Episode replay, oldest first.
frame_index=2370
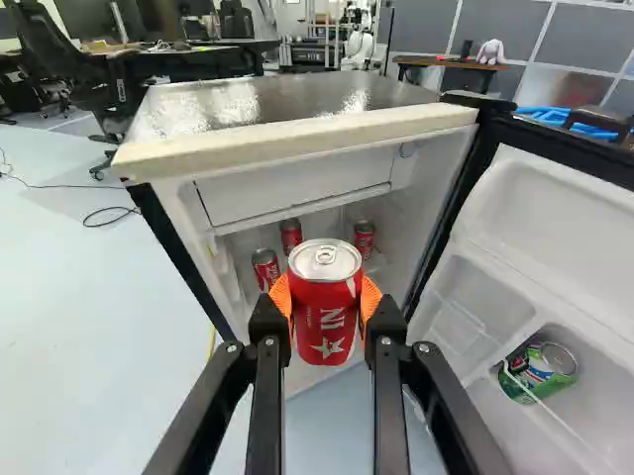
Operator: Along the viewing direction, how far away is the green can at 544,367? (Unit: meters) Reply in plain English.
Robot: 0.329 metres from the camera.
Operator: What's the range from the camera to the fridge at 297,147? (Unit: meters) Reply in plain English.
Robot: It's roughly 0.251 metres from the lens.
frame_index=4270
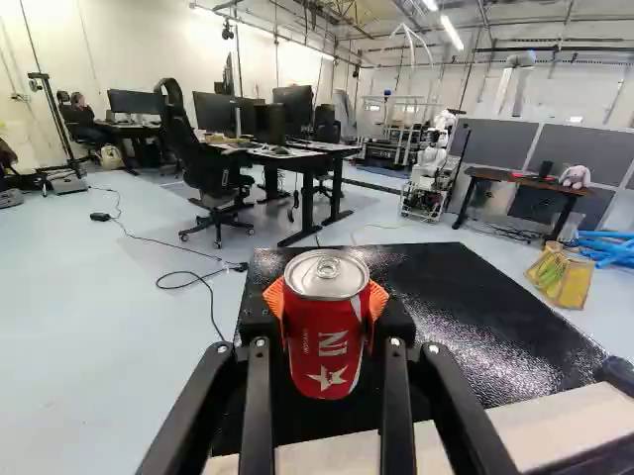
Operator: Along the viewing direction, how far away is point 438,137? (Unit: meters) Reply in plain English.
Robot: About 2.288 metres from the camera.
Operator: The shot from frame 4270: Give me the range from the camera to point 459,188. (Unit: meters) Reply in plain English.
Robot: Looks like 3.048 metres.
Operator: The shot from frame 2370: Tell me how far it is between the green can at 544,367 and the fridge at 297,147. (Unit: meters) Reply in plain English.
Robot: Best guess: 0.446 metres.
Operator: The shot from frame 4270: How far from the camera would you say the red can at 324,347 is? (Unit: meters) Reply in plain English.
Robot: 0.151 metres, roughly.
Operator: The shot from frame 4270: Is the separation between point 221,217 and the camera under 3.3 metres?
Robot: Yes
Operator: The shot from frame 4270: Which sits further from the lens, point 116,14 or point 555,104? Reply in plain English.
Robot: I think point 555,104.
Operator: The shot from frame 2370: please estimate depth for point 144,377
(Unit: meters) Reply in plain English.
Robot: That's 0.791 metres.
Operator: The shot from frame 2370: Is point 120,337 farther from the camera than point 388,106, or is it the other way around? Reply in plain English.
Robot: Point 120,337 is further away.
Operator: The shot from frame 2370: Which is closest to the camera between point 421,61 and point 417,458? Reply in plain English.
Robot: Point 417,458 is the nearer one.
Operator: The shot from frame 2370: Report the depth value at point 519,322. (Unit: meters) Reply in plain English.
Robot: 0.342 metres from the camera.
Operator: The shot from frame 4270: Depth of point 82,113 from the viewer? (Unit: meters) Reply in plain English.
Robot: The camera is 3.751 metres from point 82,113.
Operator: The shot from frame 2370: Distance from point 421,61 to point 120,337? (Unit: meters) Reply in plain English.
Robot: Approximately 3.179 metres.
